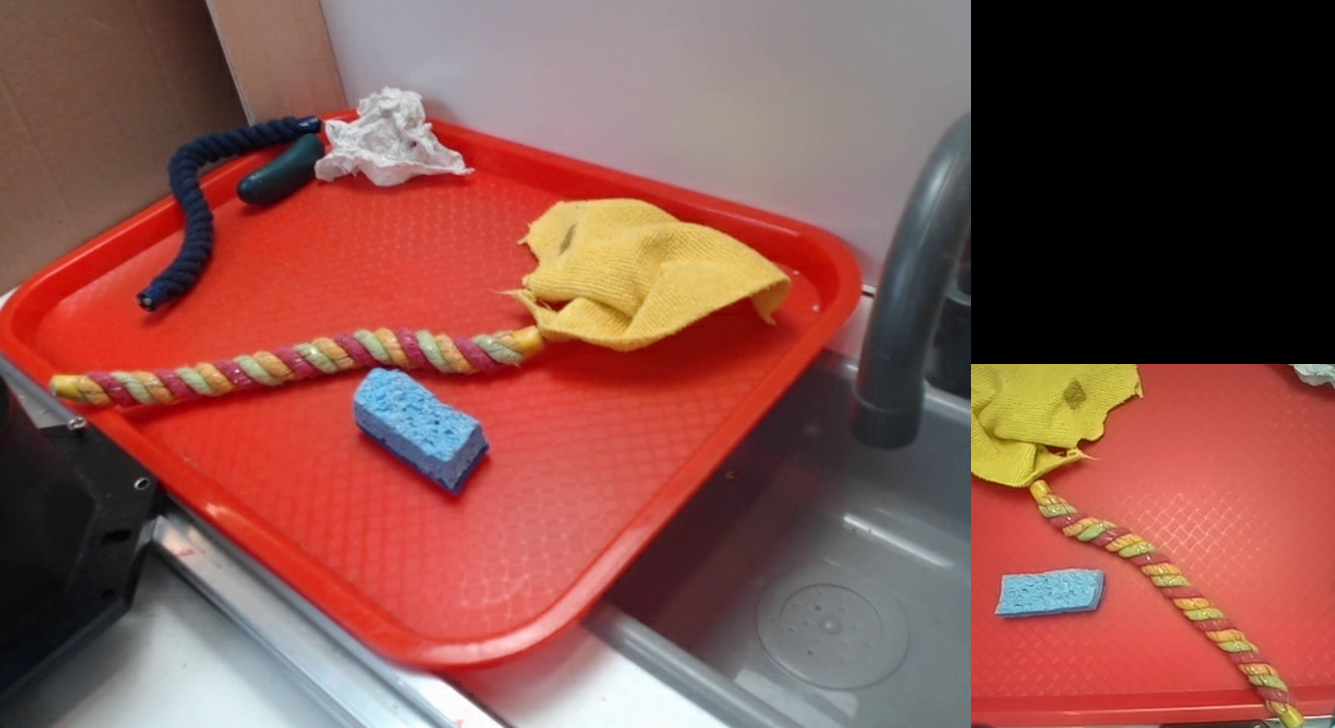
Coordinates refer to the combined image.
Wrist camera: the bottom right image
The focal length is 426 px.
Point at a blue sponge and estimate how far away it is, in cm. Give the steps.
Location: (1051, 593)
Edges: (999, 597), (1103, 588)
Size in the image = sqrt((1103 - 999)**2 + (597 - 588)**2) = 104 px
Real size ~ 6.9 cm
Distance = focal length * real size / size in the image = 426 * 6.9 / 104 = 28.3 cm
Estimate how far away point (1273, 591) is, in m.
0.29
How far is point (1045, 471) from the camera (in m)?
0.28
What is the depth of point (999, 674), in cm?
28.1
